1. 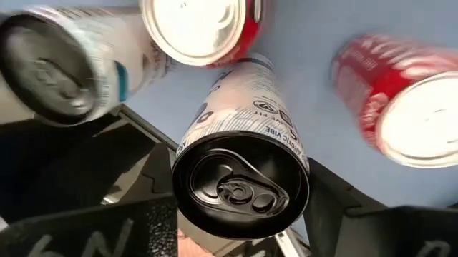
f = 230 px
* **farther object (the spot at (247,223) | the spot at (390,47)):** spot at (390,47)
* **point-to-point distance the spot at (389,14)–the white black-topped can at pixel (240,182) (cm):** 20.1
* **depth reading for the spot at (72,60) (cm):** 10.5
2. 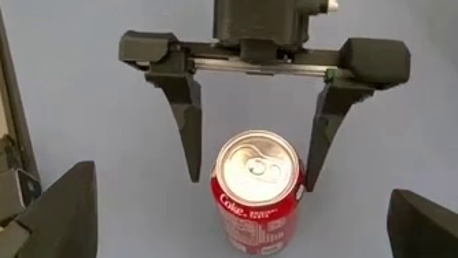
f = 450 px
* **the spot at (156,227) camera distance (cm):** 39.7
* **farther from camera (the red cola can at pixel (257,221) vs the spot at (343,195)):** spot at (343,195)
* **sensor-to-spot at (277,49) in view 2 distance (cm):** 28.0
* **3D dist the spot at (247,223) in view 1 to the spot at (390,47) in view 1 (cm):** 13.1
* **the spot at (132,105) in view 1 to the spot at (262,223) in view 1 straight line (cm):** 24.2
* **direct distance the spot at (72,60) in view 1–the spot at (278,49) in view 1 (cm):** 17.5
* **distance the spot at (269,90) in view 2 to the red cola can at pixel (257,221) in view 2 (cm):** 20.7
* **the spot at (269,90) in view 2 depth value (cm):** 46.4
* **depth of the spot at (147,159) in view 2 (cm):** 43.0
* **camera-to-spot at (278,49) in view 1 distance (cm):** 22.5
